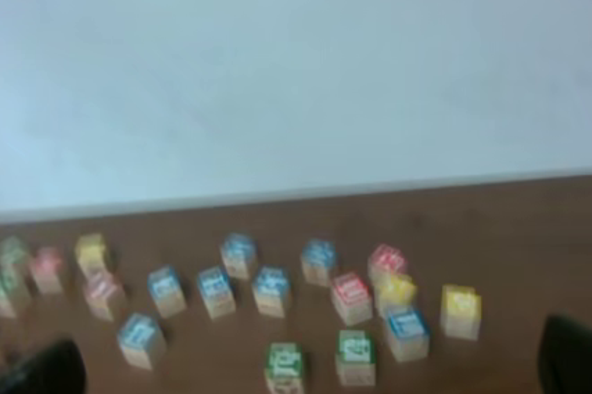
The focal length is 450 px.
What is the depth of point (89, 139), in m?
0.635
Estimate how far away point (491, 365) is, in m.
0.403
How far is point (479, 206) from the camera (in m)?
0.609
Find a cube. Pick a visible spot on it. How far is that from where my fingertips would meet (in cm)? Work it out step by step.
Where the fingertips would meet: pixel (296, 365), depth ≈ 9.5 cm
Cube: pixel (284, 368), depth ≈ 39.0 cm
Forward = object depth - fingertip depth = 39.0 - 9.5 = 29.5 cm
Right of the fingertips ≈ -1.1 cm
Down from the fingertips ≈ 11.1 cm
Total distance = √(forward² + right² + down²) = √(29.5² + (-1.1)² + 11.1²) = 31.5 cm
